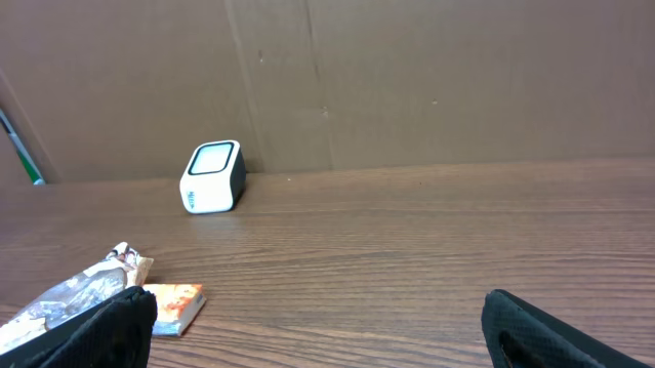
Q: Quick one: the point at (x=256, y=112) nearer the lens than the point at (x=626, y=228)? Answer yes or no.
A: no
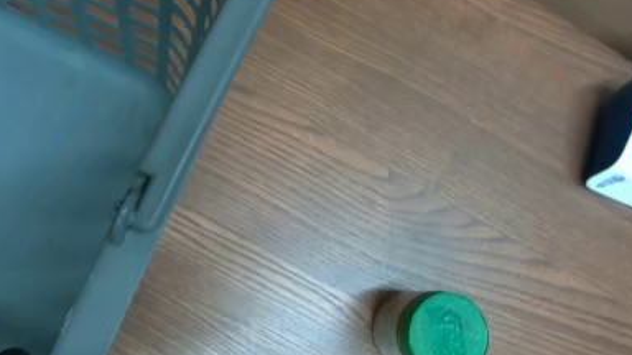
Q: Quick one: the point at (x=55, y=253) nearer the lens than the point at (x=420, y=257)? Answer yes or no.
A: yes
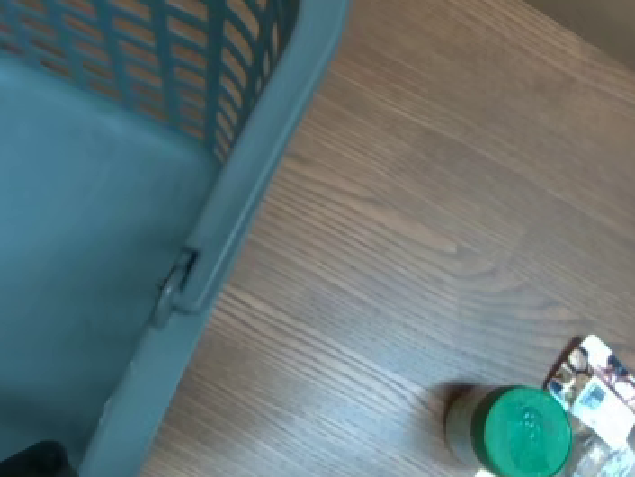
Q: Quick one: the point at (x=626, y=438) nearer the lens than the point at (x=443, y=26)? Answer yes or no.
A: yes
